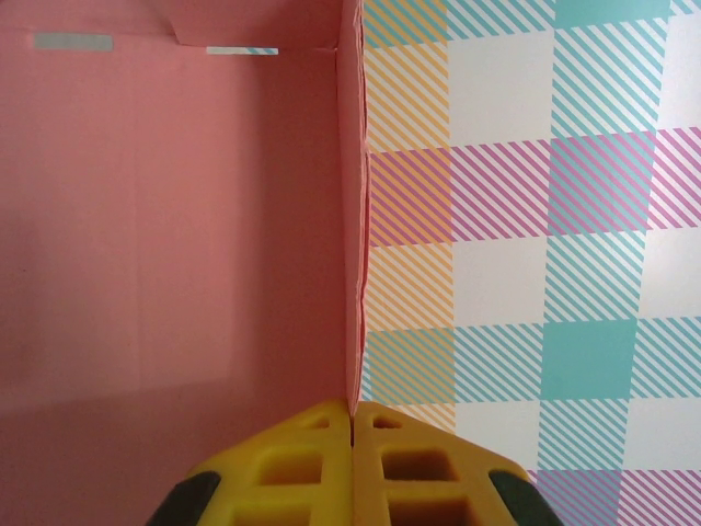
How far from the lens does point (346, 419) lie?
81mm

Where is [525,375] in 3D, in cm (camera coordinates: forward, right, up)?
(43.0, 18.1, -11.1)

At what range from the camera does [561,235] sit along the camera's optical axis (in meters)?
0.388

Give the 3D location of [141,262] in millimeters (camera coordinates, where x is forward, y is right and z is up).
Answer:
(121, -57, 1)

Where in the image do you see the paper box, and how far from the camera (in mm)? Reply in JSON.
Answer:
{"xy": [164, 219], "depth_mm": 122}

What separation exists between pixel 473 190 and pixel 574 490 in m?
0.349

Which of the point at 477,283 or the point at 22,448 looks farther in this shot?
the point at 477,283

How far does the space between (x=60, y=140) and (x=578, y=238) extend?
1.299ft

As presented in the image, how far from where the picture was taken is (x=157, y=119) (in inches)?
4.80

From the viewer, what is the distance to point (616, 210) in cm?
37.7

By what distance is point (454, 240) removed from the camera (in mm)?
399

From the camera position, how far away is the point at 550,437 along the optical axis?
44.8 centimetres

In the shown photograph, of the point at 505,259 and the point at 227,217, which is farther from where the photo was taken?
the point at 505,259

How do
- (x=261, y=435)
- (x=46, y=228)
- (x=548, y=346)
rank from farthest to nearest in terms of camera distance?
(x=548, y=346) > (x=46, y=228) > (x=261, y=435)

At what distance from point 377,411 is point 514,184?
343 mm

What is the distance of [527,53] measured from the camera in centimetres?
35.0

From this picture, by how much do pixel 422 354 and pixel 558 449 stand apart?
0.182 m

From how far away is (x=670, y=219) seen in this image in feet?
1.230

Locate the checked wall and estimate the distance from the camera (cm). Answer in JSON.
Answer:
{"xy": [548, 219], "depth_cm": 38.5}
